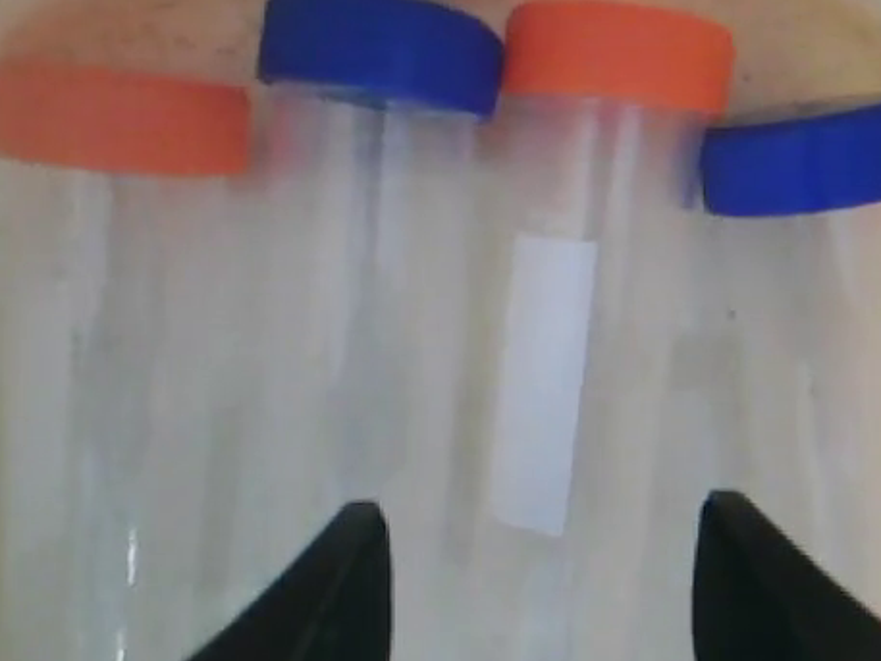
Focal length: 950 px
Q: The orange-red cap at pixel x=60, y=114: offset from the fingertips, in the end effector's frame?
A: Left: 64 mm; up: 52 mm; forward: 29 mm
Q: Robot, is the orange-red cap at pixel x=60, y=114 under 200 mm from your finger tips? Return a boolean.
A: True
